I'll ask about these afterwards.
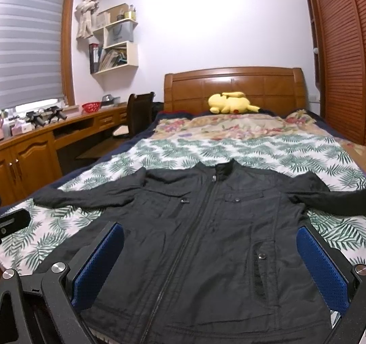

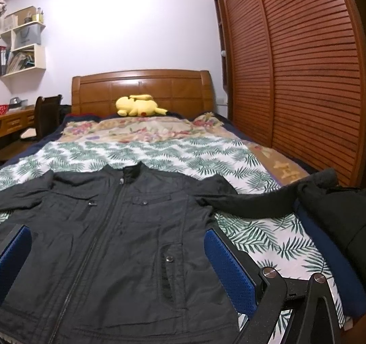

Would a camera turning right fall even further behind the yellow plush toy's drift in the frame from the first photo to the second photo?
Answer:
Yes
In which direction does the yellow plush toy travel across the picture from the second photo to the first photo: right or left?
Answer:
Right
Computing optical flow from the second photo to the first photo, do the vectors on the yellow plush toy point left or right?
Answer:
Right
